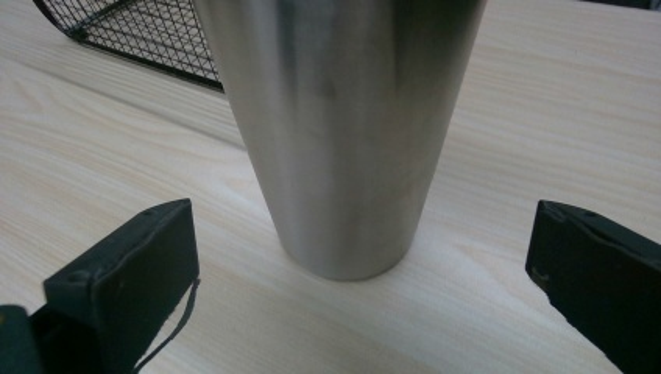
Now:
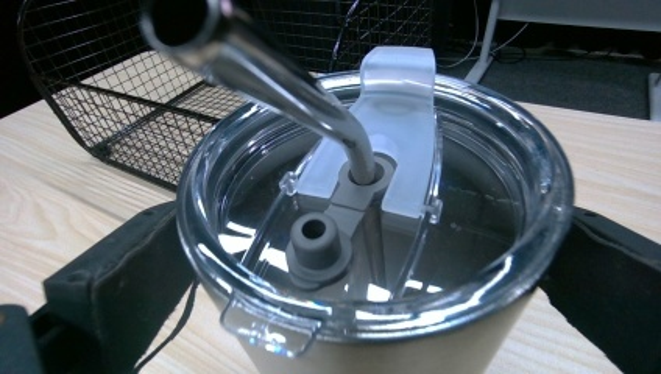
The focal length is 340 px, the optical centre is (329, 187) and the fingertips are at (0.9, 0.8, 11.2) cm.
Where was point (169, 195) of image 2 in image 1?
[154, 74]
